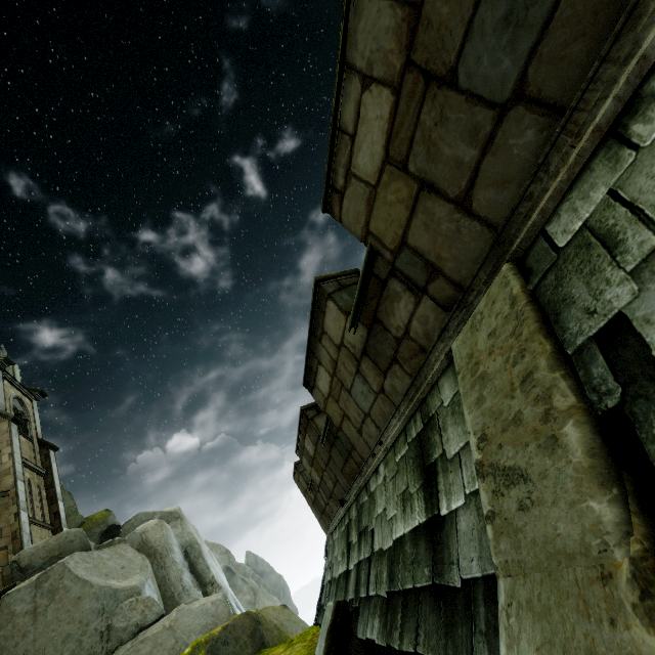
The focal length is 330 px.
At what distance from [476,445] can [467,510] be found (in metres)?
0.47

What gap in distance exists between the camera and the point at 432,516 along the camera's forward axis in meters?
2.48

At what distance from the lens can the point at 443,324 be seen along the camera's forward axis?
2.65 m

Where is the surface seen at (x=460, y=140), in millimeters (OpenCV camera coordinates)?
(818, -1153, 2021)

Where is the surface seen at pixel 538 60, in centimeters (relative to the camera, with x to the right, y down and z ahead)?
(101, -127, 156)

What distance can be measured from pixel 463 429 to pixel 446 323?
0.83 metres

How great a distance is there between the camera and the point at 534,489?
135 cm

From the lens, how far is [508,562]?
4.73 ft

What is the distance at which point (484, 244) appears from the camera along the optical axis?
7.02 feet

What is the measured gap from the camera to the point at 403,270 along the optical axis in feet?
9.39

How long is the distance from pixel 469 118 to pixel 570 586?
226 cm

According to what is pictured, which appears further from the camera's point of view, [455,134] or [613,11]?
[455,134]

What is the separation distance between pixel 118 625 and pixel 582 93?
1813 centimetres

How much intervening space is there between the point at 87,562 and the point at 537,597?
1919 cm

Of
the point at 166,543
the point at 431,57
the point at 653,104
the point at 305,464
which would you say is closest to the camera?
the point at 653,104

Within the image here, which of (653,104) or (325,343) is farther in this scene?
(325,343)

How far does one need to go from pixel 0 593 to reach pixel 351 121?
801 inches

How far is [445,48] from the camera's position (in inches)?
74.4

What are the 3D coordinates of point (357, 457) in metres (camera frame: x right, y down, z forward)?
(0.49, 2.13, 5.34)

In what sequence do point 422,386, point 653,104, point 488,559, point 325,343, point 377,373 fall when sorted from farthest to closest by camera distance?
point 325,343 → point 377,373 → point 422,386 → point 488,559 → point 653,104

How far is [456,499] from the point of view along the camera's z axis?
212 centimetres

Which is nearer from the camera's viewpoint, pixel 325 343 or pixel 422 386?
pixel 422 386

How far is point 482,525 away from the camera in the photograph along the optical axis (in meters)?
1.79
